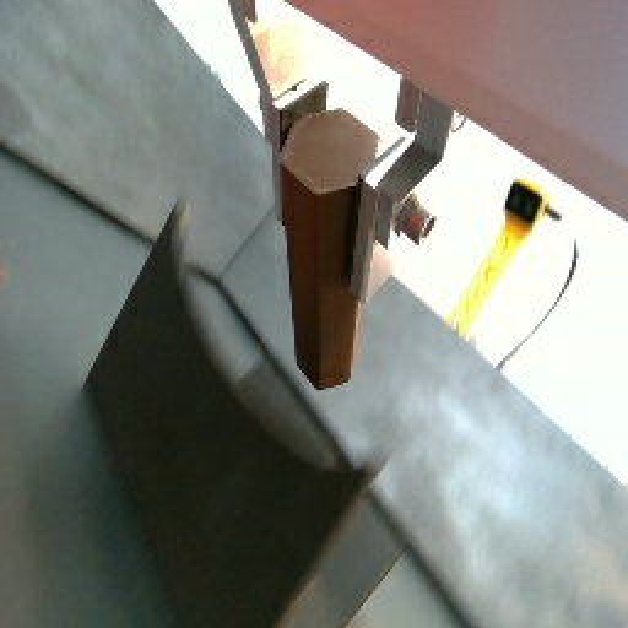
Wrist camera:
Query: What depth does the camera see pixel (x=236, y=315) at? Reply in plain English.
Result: Depth: 44.7cm.
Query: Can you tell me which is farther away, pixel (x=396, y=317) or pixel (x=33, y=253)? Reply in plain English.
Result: That would be pixel (x=396, y=317).
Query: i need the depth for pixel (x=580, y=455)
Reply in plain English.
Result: Around 35.5cm.
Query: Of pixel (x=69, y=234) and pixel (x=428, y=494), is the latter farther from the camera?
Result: yep
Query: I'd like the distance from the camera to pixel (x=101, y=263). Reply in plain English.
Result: 28.0cm or so.
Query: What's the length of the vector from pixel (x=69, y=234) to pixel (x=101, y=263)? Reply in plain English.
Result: I get 2.8cm.
